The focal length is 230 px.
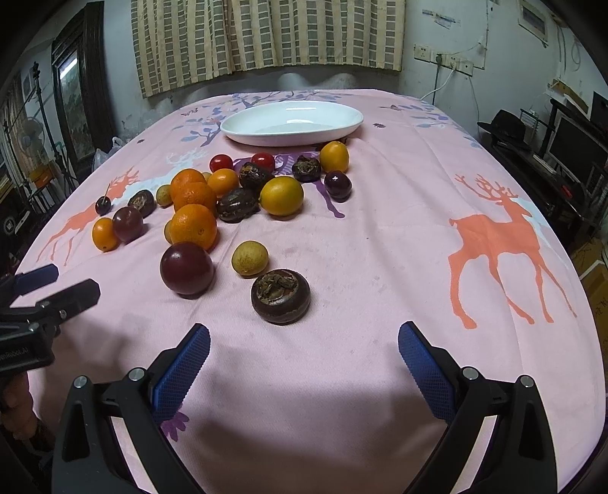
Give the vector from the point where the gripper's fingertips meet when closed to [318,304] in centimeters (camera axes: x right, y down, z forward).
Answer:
(0.7, -0.6, 2.7)

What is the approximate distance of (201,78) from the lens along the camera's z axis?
80.0 centimetres

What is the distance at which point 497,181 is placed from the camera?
25.5 centimetres

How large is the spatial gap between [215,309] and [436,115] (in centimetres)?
64.9

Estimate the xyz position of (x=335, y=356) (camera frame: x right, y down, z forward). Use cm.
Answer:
(1.8, 5.8, 13.1)

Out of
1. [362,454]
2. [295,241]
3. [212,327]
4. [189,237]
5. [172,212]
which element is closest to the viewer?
[362,454]

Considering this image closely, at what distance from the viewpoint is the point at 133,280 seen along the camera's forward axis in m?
0.173

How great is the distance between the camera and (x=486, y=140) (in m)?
0.885

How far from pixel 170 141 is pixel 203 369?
0.508 m

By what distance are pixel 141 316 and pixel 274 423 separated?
0.130 metres

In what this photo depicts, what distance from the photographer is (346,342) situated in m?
0.137

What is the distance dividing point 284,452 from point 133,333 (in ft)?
0.454

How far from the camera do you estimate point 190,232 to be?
0.564ft

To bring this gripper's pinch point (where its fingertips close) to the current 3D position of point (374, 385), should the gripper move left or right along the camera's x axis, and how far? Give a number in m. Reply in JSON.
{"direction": "right", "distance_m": 0.039}

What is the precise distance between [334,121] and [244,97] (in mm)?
433

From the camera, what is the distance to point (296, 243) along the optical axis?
0.196m

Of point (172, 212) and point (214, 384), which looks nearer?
point (214, 384)

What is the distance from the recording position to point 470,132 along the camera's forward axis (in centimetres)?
92.7

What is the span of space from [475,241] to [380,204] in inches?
4.09

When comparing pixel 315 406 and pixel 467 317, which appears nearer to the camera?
pixel 315 406

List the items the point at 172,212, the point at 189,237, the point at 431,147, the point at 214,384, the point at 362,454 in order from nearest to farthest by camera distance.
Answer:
the point at 362,454, the point at 214,384, the point at 189,237, the point at 172,212, the point at 431,147

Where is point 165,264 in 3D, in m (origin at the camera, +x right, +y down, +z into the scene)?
(-0.099, 0.004, 0.145)

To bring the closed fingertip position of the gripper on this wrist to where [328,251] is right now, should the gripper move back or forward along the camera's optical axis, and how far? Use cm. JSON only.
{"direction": "forward", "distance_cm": 5.8}

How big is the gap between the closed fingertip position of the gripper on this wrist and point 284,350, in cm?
2.4

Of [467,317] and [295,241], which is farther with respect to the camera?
[295,241]

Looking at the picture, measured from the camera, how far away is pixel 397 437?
0.309 feet

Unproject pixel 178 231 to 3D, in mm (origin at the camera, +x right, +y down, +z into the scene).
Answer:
(-103, -22, 169)
